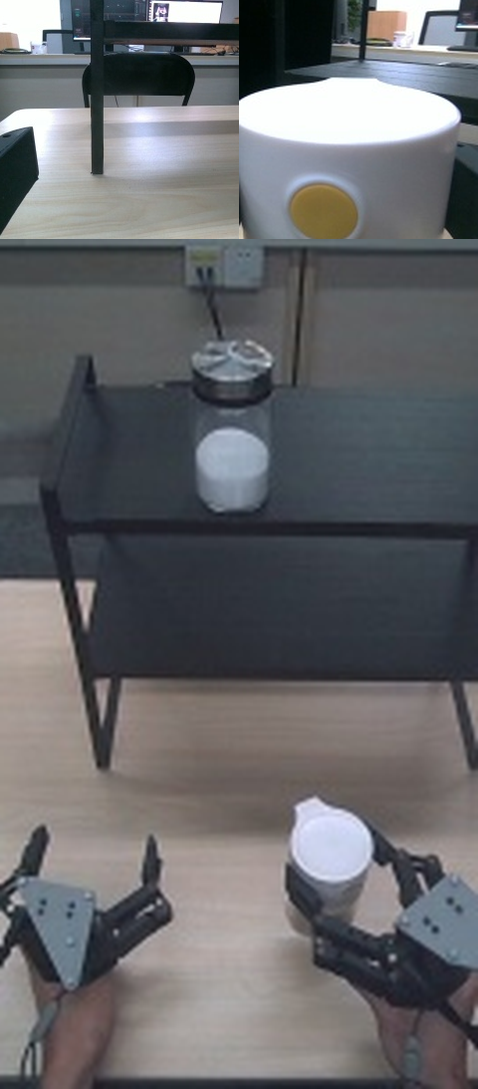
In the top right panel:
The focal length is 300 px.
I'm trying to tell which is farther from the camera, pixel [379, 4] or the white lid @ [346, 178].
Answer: pixel [379, 4]
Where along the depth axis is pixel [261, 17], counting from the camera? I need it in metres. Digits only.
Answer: 1.605
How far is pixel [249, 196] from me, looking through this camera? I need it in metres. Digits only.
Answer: 0.069
